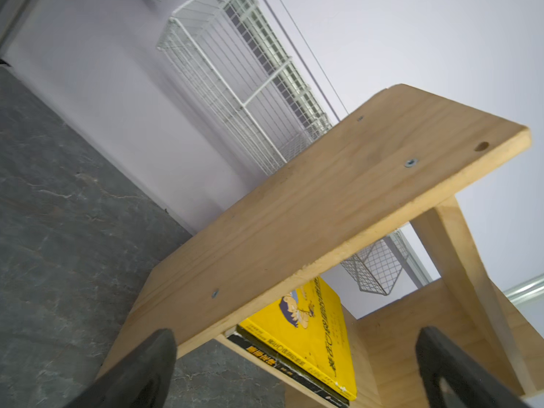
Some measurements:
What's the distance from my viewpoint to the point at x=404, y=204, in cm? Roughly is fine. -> 16 centimetres
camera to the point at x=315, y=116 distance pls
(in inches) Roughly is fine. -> 19 inches
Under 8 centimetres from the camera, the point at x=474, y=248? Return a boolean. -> false
